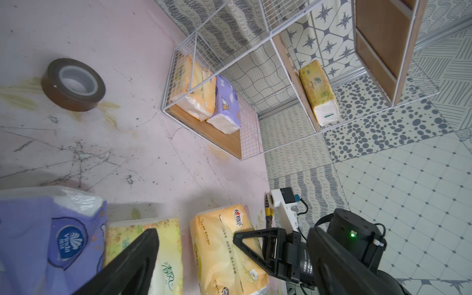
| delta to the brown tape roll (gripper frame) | left by 206 mm, up by 56 mm and forward by 160 mm |
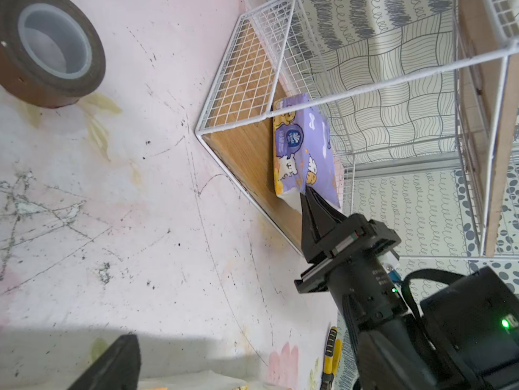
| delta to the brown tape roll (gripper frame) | left by 118 mm, up by 81 mm and forward by 126 mm |
